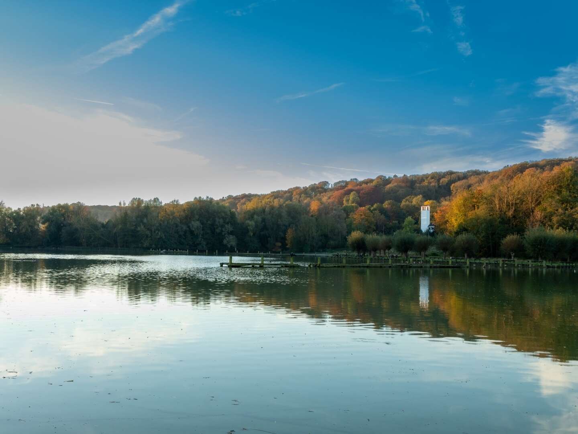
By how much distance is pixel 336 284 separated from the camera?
3169cm

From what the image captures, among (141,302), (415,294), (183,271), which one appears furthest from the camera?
(183,271)

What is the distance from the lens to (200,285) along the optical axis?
29547mm

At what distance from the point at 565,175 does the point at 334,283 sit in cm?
4677

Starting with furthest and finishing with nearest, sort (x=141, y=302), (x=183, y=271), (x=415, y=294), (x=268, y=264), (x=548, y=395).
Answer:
(x=268, y=264), (x=183, y=271), (x=415, y=294), (x=141, y=302), (x=548, y=395)

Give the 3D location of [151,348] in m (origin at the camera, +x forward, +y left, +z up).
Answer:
(12.23, 3.48, -3.31)

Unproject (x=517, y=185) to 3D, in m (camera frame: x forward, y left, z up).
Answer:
(67.56, -31.79, 4.45)

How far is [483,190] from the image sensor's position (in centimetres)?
7200

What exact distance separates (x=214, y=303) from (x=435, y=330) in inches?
376

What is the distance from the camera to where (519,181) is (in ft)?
225

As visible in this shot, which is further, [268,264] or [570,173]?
[570,173]

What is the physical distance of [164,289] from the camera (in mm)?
26344

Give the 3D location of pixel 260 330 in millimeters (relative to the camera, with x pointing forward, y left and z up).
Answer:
(14570, 862, -3419)

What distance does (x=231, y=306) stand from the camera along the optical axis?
19812 millimetres

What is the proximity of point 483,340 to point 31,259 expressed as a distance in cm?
5960

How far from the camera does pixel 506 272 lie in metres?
45.7

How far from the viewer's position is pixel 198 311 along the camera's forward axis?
1841 centimetres

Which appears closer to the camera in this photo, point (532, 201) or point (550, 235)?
point (550, 235)

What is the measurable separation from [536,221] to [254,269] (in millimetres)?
39669

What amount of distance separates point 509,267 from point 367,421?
52497 mm

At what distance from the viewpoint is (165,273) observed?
4016 centimetres

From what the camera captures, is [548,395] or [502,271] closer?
[548,395]

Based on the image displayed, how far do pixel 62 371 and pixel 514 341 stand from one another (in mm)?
11556
